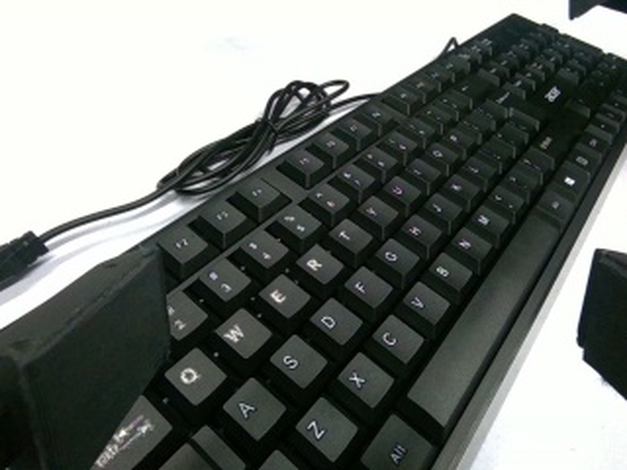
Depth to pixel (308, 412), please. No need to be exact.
0.12 metres

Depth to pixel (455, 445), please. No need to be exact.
0.13 metres

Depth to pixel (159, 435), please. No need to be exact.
0.12 metres

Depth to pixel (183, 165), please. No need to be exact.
0.21 metres

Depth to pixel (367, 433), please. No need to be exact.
0.13 metres

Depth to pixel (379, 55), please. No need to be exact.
0.32 metres

